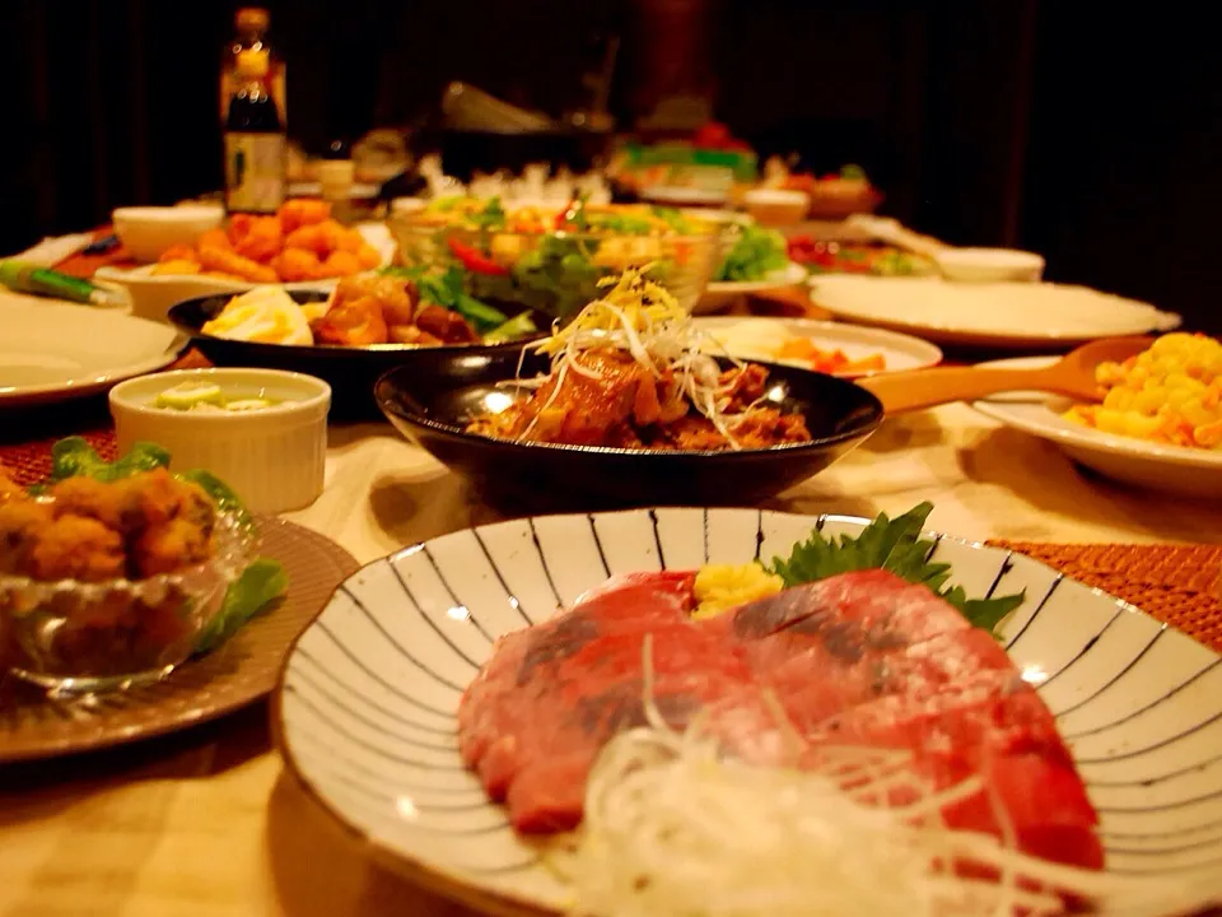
Looking at this photo, is the glass bowl at (x=555, y=261) or the plate of appetizer at (x=626, y=412) farther from where the picture was taken?
[1] the plate of appetizer [2] the glass bowl
[2] the glass bowl
Estimate how far from the lens the black serving plate at (x=611, y=470) is.
[1] 175.9 centimetres [2] 66.1 centimetres [3] 40.5 centimetres [4] 107.9 centimetres
[2] 66.1 centimetres
Depth of the white ceramic plate at (x=987, y=311) from the viewer?
[1] 108.8 centimetres [2] 52.1 centimetres
[1] 108.8 centimetres
Does pixel (x=914, y=741) or the wooden spoon sit farther from the camera?
[1] pixel (x=914, y=741) [2] the wooden spoon
[2] the wooden spoon
